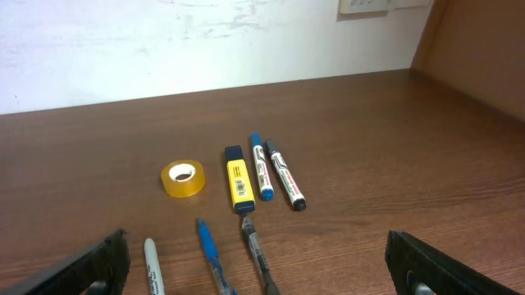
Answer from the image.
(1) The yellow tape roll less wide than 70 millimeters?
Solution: yes
